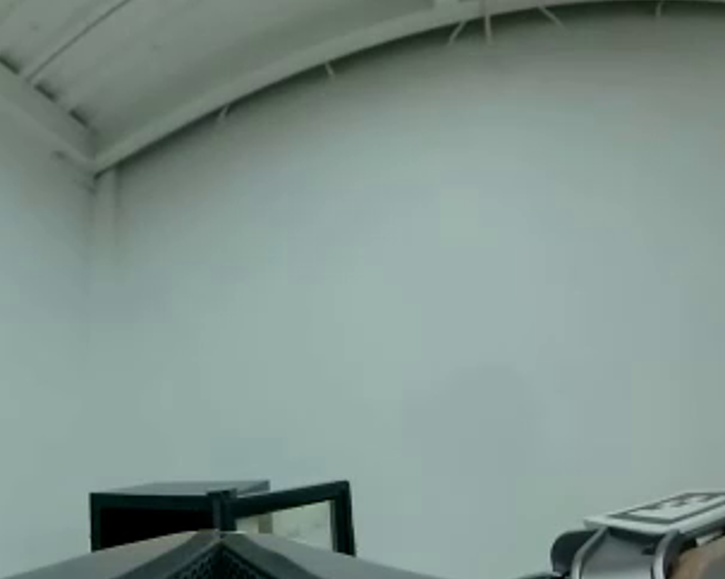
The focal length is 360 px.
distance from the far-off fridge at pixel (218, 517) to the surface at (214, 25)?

1926mm

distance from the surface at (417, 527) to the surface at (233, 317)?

1002mm

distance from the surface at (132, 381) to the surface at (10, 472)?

639mm

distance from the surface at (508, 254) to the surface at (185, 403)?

1313mm

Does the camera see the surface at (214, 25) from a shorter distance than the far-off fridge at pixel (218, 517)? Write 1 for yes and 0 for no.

0

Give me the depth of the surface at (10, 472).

About 762mm.

